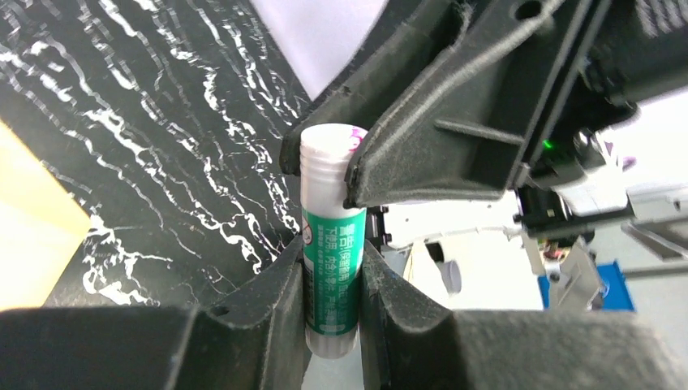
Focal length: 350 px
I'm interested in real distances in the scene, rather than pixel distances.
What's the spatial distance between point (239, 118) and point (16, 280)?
34.8 cm.
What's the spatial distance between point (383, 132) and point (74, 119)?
38.4 cm.
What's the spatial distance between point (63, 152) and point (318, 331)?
34.9 cm.
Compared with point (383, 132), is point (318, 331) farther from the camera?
Yes.
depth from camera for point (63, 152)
33.4 cm.
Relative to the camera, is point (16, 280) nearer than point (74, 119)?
Yes.
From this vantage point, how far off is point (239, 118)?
55.2 cm.
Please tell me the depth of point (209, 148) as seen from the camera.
48.7 cm.
